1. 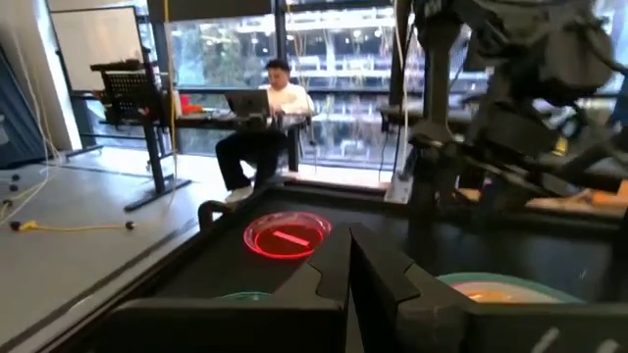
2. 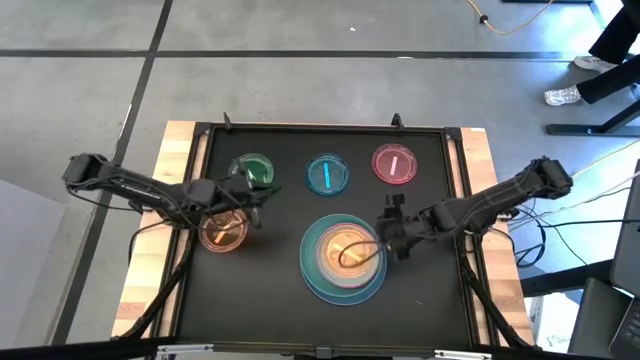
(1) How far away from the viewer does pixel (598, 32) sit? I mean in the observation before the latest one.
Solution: Estimated at 29 centimeters.
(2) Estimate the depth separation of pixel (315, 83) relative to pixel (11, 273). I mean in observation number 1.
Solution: By about 119 centimeters.
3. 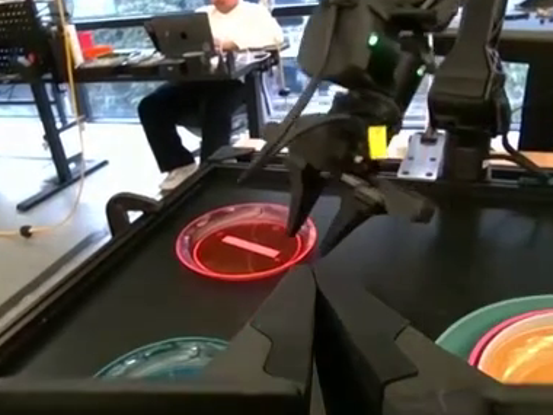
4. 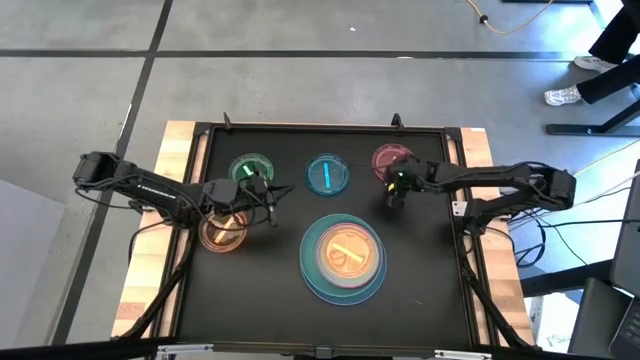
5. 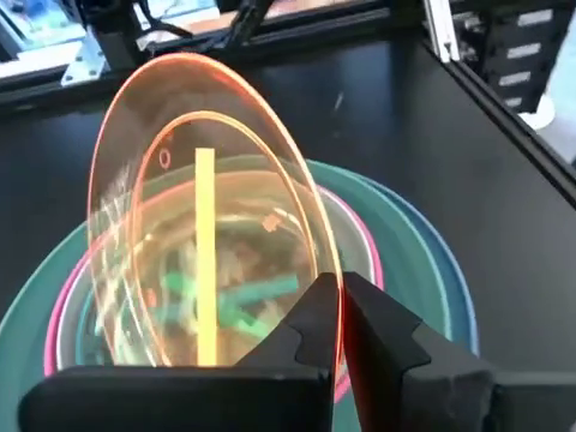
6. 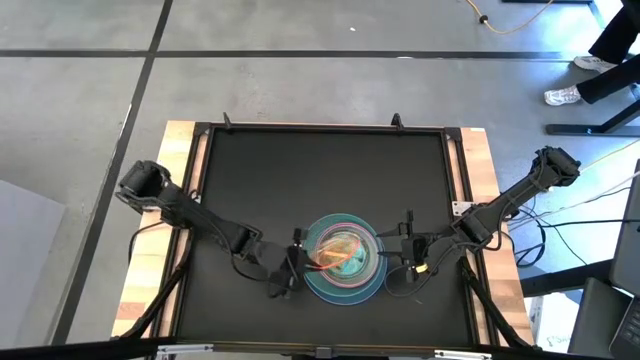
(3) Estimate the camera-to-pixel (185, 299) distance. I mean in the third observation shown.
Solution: About 46 centimeters.
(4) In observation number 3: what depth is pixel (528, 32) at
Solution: That's 84 centimeters.
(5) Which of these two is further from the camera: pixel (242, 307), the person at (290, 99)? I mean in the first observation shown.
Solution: The person at (290, 99), I'd say.
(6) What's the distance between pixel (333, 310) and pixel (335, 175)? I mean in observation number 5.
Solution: I'd say 20 centimeters.
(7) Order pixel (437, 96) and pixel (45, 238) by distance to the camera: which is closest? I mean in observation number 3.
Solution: Pixel (437, 96) is nearer the lens.
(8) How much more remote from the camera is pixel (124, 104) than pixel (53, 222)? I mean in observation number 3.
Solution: 98 centimeters farther.
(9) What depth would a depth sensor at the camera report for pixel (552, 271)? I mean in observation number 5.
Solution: Somewhere near 24 centimeters.
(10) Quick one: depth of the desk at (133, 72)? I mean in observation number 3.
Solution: Maybe 201 centimeters.
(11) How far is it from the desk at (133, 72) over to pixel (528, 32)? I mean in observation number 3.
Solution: 160 centimeters
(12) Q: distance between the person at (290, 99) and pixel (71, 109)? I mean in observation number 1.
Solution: Somewhere around 290 centimeters.
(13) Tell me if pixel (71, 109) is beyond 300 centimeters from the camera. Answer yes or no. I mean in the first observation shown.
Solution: yes
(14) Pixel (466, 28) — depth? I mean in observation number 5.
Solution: I'd estimate 52 centimeters.
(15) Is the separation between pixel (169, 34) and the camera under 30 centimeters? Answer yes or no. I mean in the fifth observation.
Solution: no
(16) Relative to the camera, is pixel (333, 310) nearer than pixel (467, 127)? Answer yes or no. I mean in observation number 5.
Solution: yes
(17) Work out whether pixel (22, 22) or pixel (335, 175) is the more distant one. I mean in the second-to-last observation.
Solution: Pixel (22, 22), by depth.
